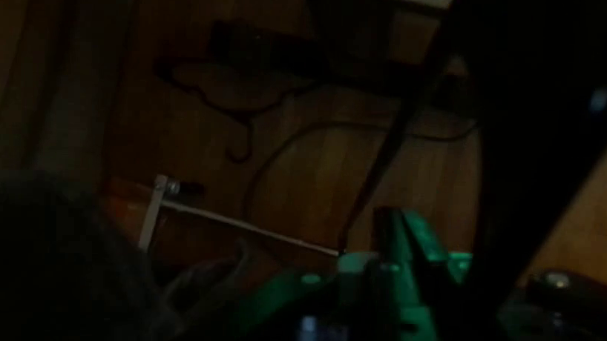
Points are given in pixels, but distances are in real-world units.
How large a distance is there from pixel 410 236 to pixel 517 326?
54mm

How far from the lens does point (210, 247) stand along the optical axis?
3.967 feet

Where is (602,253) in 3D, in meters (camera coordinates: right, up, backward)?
(0.628, -0.176, -1.144)

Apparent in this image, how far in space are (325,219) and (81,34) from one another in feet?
2.012

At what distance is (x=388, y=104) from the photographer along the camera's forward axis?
1.191 meters

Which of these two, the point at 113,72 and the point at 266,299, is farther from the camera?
the point at 113,72

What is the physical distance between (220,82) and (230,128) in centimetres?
10.7

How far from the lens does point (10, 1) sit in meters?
0.804

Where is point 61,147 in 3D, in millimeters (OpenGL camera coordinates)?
(-461, 44, -1034)

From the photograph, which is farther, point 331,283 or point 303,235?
point 303,235

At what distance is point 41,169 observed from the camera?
0.976 metres

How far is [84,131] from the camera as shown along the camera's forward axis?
111.5 centimetres

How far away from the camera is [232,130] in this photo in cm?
122.7

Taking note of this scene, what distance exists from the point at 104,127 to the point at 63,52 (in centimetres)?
26.9

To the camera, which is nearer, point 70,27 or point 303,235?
point 70,27

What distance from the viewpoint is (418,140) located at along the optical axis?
1178mm

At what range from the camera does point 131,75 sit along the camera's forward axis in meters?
1.258
